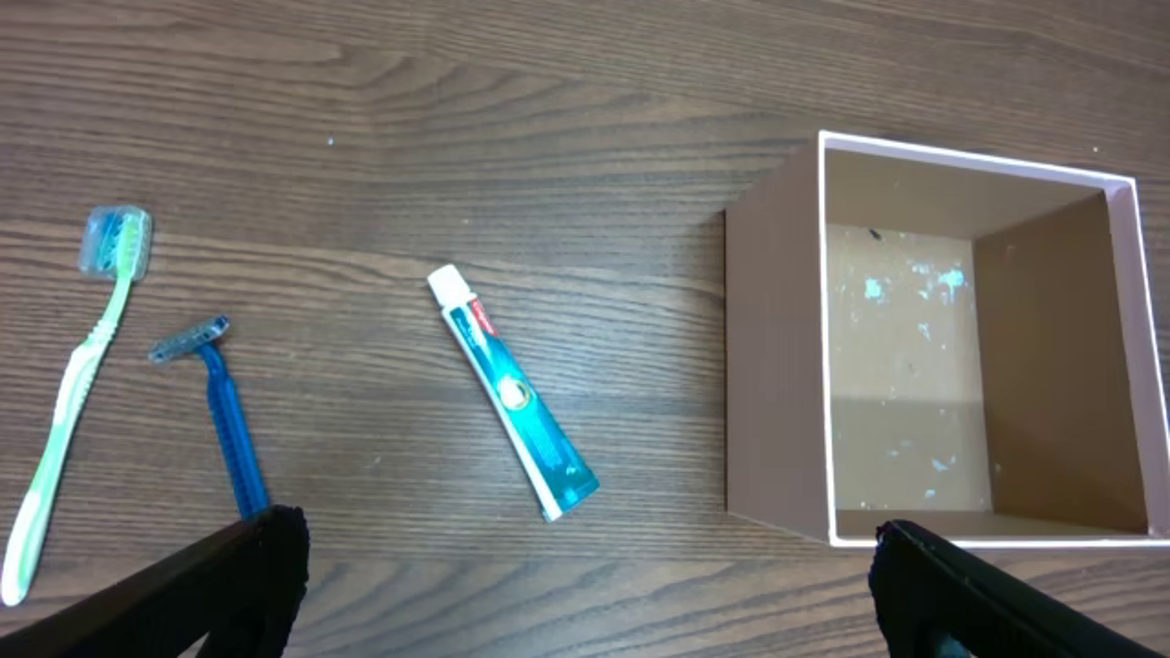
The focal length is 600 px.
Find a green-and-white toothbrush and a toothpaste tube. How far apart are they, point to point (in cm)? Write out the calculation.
Green-and-white toothbrush: pixel (116, 245), depth ≈ 28.5 cm
Toothpaste tube: pixel (562, 477), depth ≈ 31.5 cm
Offset in the image plane ≈ 24.6 cm
Depth offset = 31.5 − 28.5 = 3.0 cm
Straight-line distance = √(offset in the image plane² + depth offset²) = √(24.6² + 3.0²) = 24.8 cm
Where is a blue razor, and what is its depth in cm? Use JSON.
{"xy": [196, 339], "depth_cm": 28.1}
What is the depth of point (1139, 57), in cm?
47.1
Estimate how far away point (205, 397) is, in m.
0.294
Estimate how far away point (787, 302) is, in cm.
28.8
